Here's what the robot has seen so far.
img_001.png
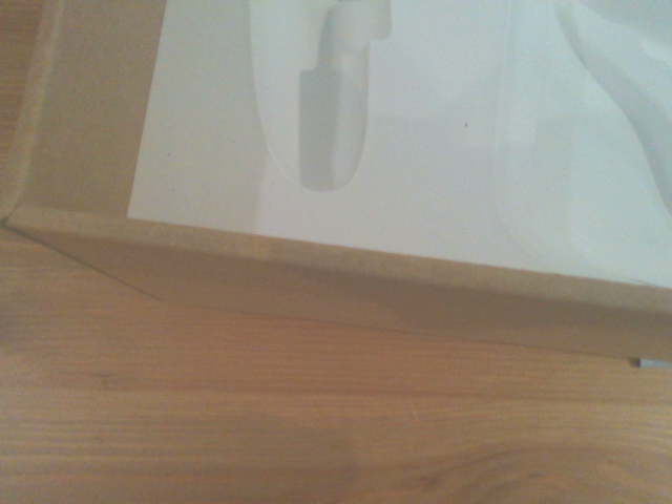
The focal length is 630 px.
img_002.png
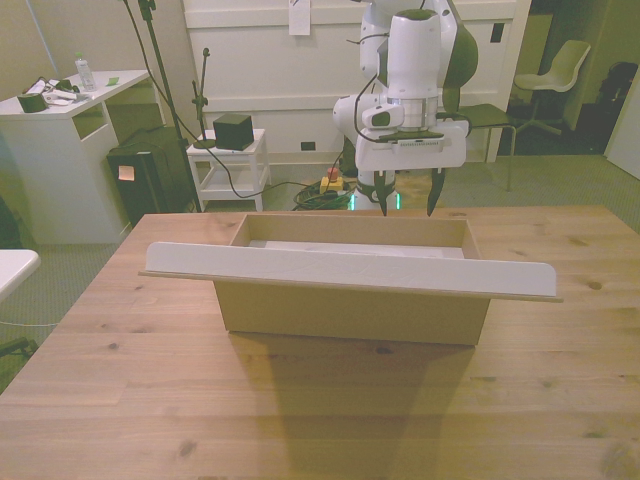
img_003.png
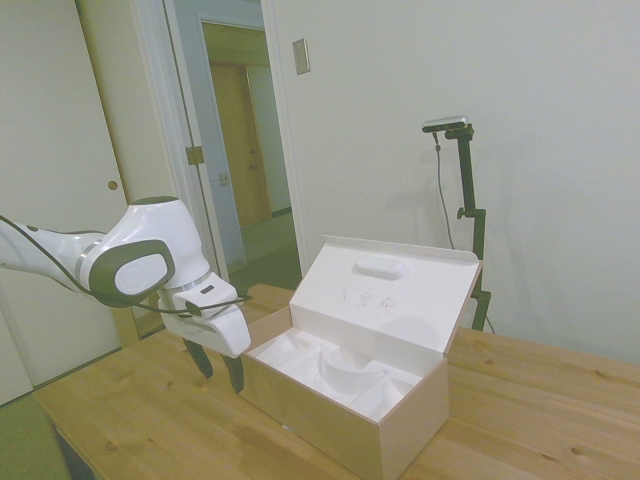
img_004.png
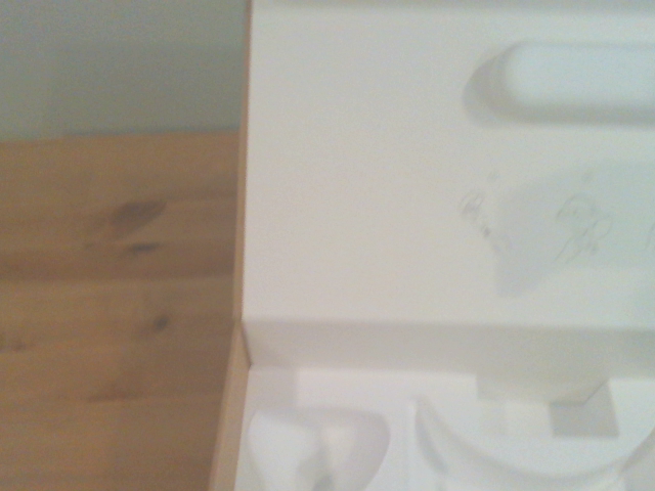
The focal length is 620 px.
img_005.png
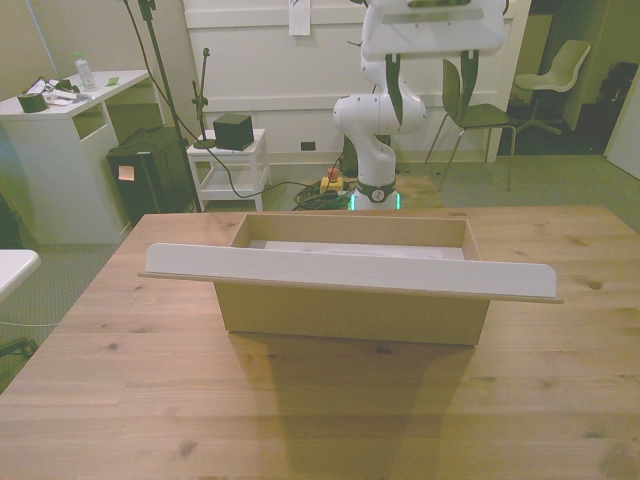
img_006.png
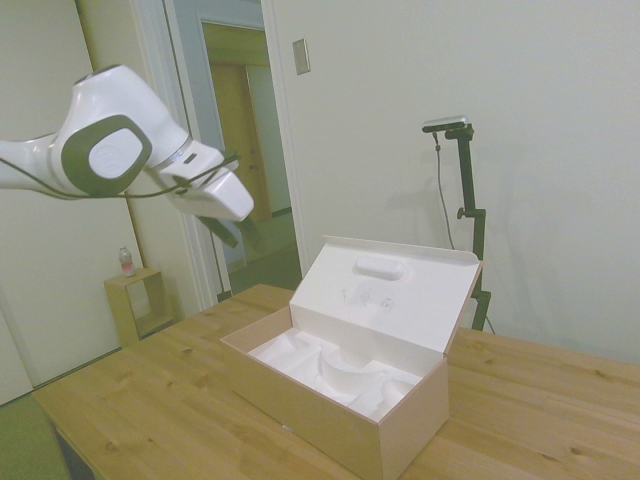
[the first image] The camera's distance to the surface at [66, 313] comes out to 25.1 cm.
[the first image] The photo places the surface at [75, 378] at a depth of 24.6 cm.
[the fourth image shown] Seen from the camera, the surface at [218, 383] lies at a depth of 49.5 cm.
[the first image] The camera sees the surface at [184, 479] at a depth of 23.9 cm.
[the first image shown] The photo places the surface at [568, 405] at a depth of 24.6 cm.
